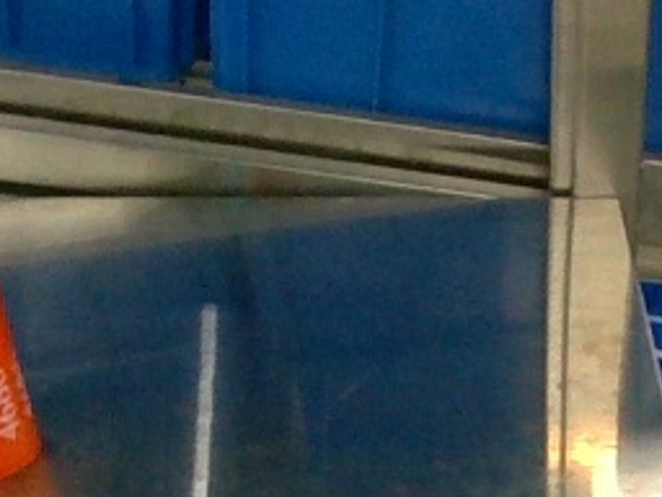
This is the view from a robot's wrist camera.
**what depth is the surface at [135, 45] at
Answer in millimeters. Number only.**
887

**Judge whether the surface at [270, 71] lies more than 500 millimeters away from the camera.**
Yes.

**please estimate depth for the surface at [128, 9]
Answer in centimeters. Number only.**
87.5

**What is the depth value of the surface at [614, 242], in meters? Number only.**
0.663

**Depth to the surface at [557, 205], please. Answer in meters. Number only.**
0.726

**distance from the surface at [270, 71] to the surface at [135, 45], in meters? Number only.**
0.128

